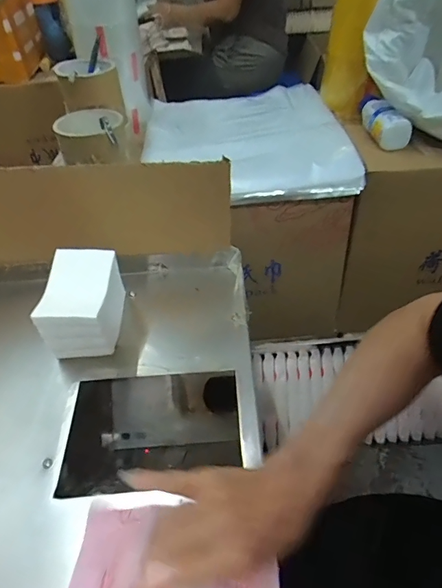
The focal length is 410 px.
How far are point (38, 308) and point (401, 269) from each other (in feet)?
1.989

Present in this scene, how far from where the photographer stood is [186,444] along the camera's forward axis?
1.843 feet

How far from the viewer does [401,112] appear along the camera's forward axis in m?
0.601

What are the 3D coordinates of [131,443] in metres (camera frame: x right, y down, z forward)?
(-0.124, 0.207, 0.564)

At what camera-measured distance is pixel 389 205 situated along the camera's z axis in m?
0.647

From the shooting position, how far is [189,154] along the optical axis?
715 mm

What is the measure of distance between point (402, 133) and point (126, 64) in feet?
1.551

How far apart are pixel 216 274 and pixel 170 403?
19.3 cm

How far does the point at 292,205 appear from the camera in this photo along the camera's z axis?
0.626m

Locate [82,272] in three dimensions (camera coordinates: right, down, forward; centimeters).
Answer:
(-15.3, -2.4, 44.9)

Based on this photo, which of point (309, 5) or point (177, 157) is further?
point (309, 5)

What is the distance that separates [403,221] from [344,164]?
159 millimetres

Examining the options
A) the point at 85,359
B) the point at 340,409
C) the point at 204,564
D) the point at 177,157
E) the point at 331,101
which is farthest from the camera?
the point at 331,101

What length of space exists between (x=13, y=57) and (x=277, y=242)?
862mm

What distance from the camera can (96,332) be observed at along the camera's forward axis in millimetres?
434

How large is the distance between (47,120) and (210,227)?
82.5cm

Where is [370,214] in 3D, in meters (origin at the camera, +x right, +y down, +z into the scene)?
(0.241, -0.128, 0.657)

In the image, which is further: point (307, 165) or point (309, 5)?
point (309, 5)

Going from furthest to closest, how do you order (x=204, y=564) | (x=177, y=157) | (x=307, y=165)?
(x=177, y=157) > (x=307, y=165) > (x=204, y=564)

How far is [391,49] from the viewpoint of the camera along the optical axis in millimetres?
573

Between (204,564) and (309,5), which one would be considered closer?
(204,564)

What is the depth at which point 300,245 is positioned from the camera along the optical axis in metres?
0.694

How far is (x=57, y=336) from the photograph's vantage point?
1.454ft
